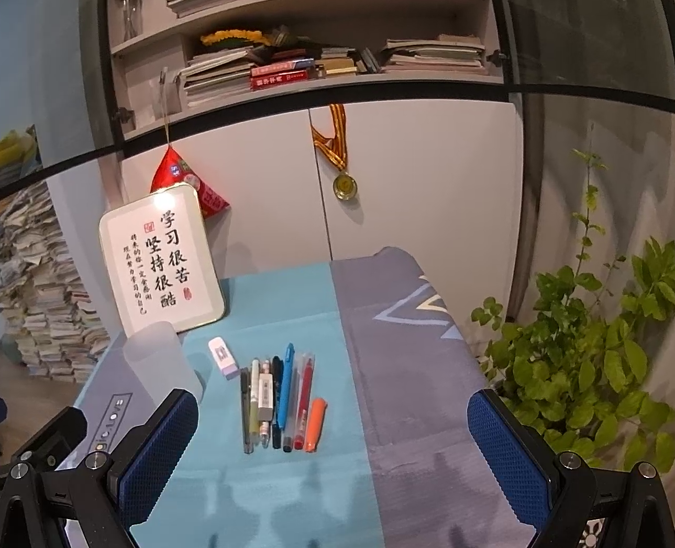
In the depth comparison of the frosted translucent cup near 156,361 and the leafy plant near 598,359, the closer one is the frosted translucent cup.
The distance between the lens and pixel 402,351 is 40 cm.
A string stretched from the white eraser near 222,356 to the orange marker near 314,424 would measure 17 cm.
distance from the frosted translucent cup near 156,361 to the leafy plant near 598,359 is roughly 71 cm
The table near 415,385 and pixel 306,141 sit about 59 cm from each other.
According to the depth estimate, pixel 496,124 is 68 cm from the camera.
